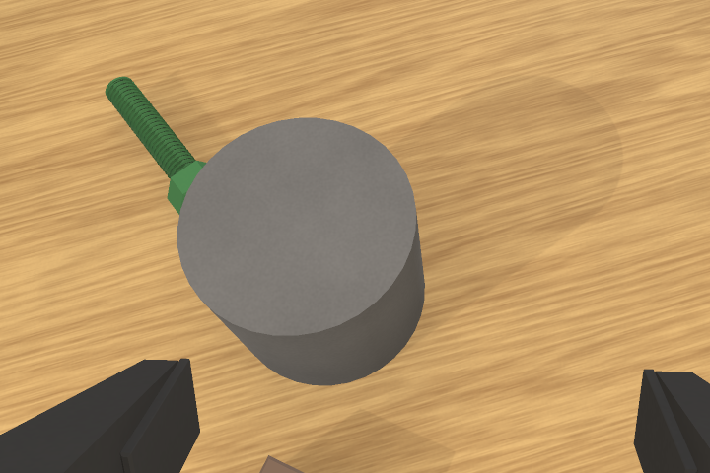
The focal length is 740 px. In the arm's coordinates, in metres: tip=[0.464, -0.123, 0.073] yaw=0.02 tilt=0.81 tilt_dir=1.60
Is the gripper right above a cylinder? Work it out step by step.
Cylinder: at (307, 248)
Spot straight below the gripper: below the image
Error right in the image ≈ -0.029 m
Error up in the image ≈ 0.046 m
Image right, in the arm's axes = (cos(yaw), sin(yaw)) = (cos(0.02), sin(0.02)) = (1.000, 0.020)
Image up, in the arm's axes = (-sin(yaw), cos(yaw)) = (-0.020, 1.000)
Move = error right × image right + error up × image up = -0.029 × (1.000, 0.020) + 0.046 × (-0.020, 1.000) = (-0.030, 0.045) m
Target = tip + move = (0.464, -0.123) + (-0.030, 0.045) = (0.434, -0.078) m
Length of the move = √((-0.030)² + 0.045²) = 0.054 m
Lined up (within 0.02 m)? 0.054 ≥ 0.02, so no
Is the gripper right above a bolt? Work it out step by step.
Bolt: at (155, 137)
Spot straight below the gripper: below the image
Error right in the image ≈ -0.088 m
Error up in the image ≈ 0.098 m
Image right, in the arm's axes = (cos(yaw), sin(yaw)) = (cos(0.02), sin(0.02)) = (1.000, 0.020)
Image up, in the arm's axes = (-sin(yaw), cos(yaw)) = (-0.020, 1.000)
Move = error right × image right + error up × image up = -0.088 × (1.000, 0.020) + 0.098 × (-0.020, 1.000) = (-0.090, 0.096) m
Target = tip + move = (0.464, -0.123) + (-0.090, 0.096) = (0.374, -0.027) m
Length of the move = √((-0.090)² + 0.096²) = 0.132 m
Lined up (within 0.02 m)? 0.132 ≥ 0.02, so no
